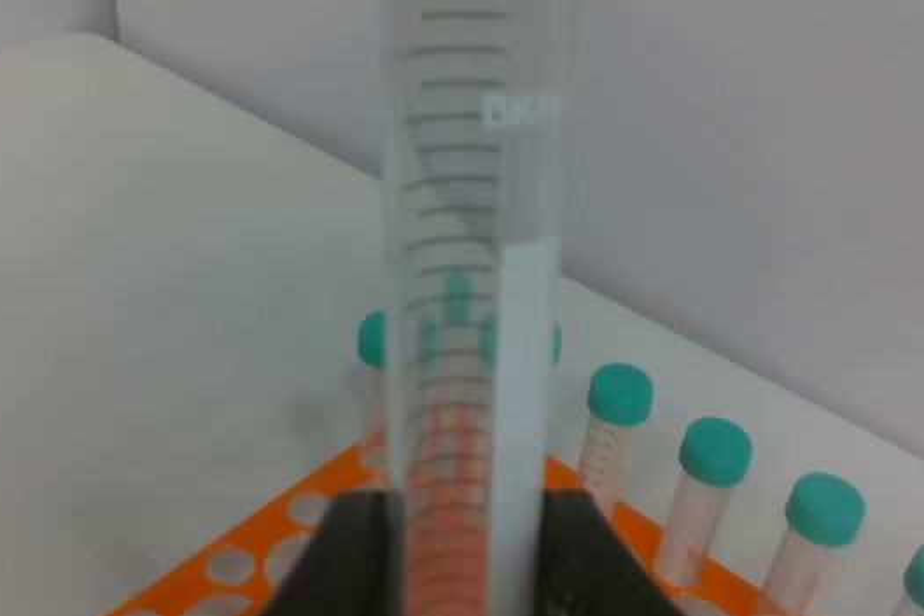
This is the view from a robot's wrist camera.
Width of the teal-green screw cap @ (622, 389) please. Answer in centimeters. 2.1 centimeters.
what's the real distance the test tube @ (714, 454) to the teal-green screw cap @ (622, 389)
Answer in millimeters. 37 millimeters.
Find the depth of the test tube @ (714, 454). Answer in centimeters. 35.6 centimeters.
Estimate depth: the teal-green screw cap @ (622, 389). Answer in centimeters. 36.3 centimeters.
